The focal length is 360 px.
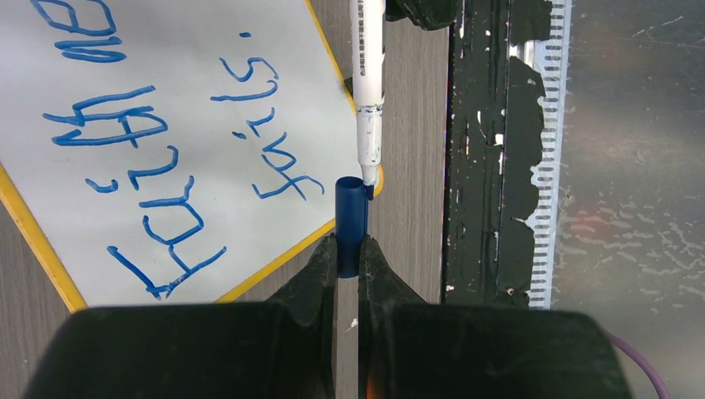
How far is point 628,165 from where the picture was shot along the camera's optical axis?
40.8cm

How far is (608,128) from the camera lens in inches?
15.83

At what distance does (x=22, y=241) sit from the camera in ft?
1.27

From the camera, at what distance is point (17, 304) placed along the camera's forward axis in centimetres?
39.6

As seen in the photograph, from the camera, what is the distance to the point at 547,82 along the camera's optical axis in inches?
15.46

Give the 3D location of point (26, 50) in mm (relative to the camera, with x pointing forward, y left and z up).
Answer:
(173, 158, 73)

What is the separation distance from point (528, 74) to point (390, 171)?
7.26 inches

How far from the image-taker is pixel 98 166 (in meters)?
0.18

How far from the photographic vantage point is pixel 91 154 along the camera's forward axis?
0.601 ft

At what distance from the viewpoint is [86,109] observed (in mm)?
186

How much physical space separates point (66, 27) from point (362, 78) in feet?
0.60

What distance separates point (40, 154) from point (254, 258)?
125mm

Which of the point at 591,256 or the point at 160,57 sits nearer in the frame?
the point at 160,57

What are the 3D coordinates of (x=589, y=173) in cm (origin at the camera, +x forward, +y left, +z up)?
(40.7, -27.2, 3.3)

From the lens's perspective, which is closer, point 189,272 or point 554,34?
point 189,272

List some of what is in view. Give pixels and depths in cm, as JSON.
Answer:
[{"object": "blue cap", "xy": [351, 211], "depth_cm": 13.1}]

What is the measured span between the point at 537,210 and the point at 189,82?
37.4cm
